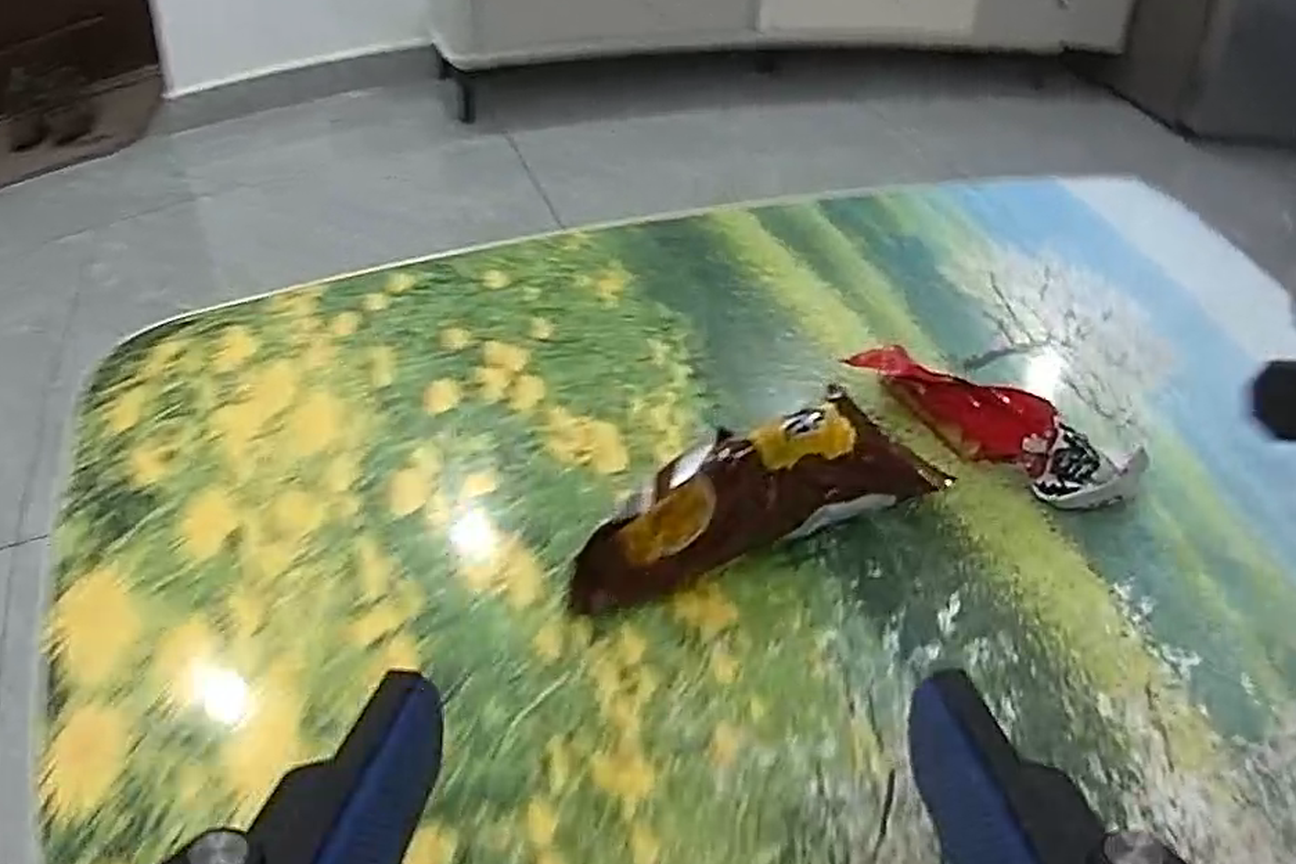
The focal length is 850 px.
Query: Assuming the axes x right, y down, z forward, what is the location of the brown snack wrapper in inches relative to the camera?
Result: (0.7, 0.5, 8.8)
